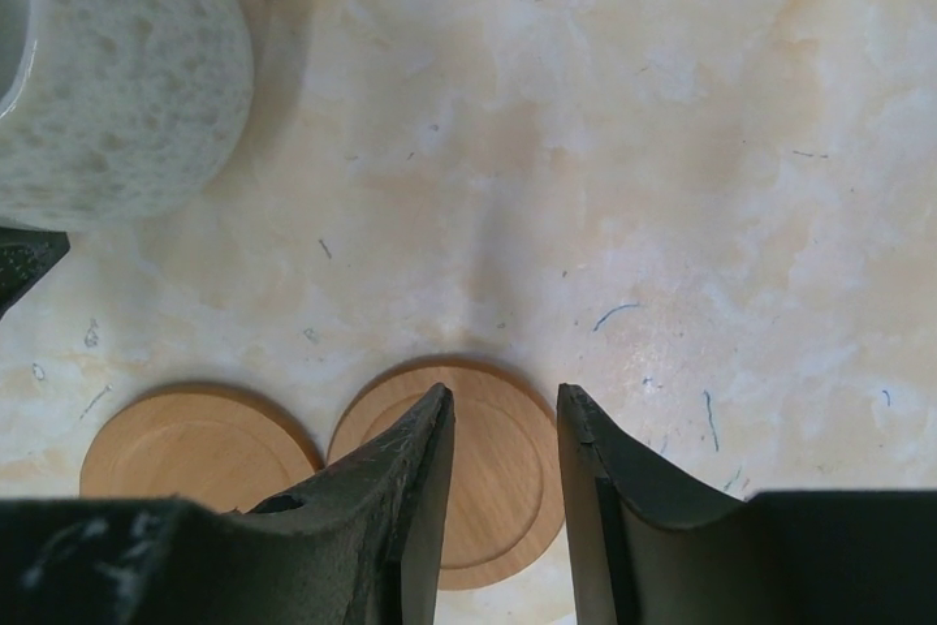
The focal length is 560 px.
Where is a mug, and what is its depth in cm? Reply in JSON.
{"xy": [111, 78], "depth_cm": 11.7}
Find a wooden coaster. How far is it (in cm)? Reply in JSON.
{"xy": [203, 443], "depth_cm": 20.1}
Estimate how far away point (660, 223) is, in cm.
19.5
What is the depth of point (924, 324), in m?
0.20
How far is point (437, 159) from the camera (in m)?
0.19
